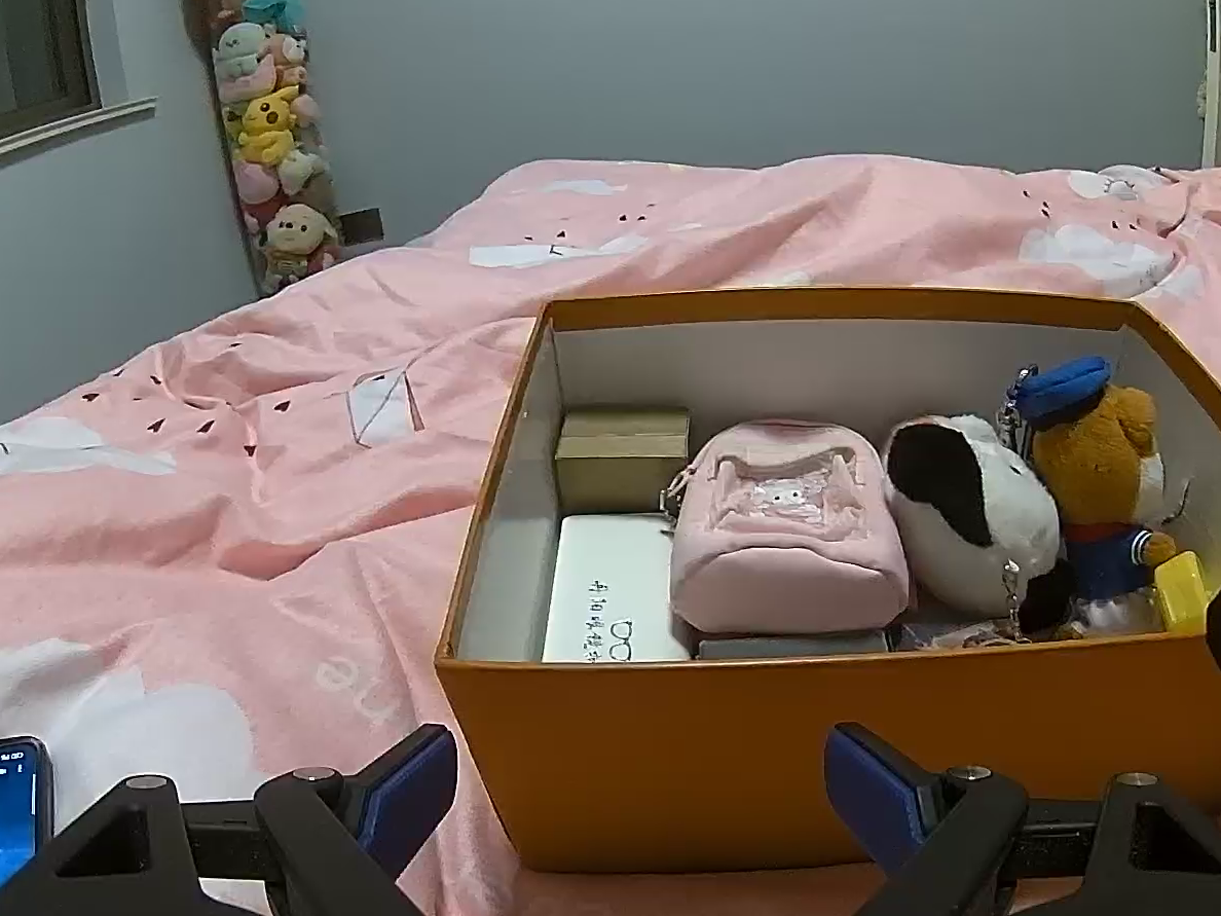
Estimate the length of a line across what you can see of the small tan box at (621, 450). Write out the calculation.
Real size: about 5.2 cm
Edges: (621, 407), (621, 513)
Size in pixels = 513 - 407 = 106 px
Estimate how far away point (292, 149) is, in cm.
166.4
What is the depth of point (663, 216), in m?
0.757
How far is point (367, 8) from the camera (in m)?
1.570
